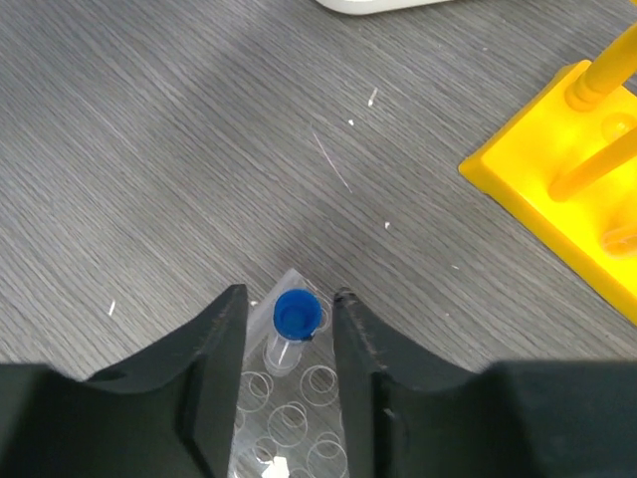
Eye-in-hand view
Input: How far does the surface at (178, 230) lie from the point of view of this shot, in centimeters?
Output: approx. 20.9 centimeters
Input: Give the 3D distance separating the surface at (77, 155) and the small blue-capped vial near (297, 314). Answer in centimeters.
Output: approx. 17.1 centimeters
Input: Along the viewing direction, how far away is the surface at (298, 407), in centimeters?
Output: approx. 18.7 centimeters
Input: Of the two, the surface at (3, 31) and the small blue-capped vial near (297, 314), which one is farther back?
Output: the surface at (3, 31)
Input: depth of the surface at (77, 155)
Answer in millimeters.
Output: approx. 219 millimeters
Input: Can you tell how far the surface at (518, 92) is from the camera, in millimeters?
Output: approx. 219 millimeters
